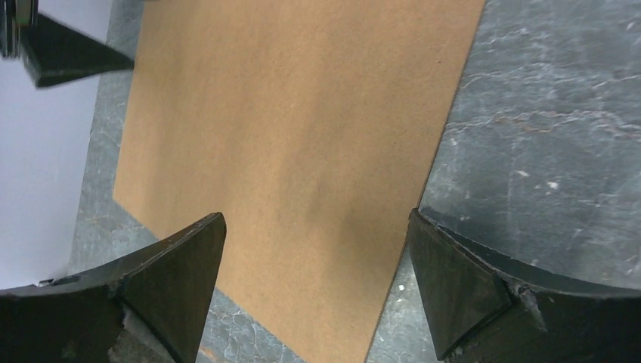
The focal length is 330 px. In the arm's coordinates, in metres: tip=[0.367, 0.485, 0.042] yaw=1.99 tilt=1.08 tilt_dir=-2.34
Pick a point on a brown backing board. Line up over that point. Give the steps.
Brown backing board: pixel (292, 92)
Spot straight below the gripper: (345, 217)
Gap right in the image ≈ -0.034 m
Gap up in the image ≈ 0.073 m
Image right, in the arm's axes = (cos(yaw), sin(yaw)) = (cos(1.99), sin(1.99)) = (-0.407, 0.913)
Image up, in the arm's axes = (-sin(yaw), cos(yaw)) = (-0.913, -0.407)
Move = gap right × image right + gap up × image up = -0.034 × (-0.407, 0.913) + 0.073 × (-0.913, -0.407) = (-0.053, -0.061) m
Target = tip + move = (0.367, 0.485) + (-0.053, -0.061) = (0.314, 0.424) m
Distance to move = √((-0.053)² + (-0.061)²) = 0.081 m
Lined up to begin with (within 0.02 m)? 0.081 ≥ 0.02, so no
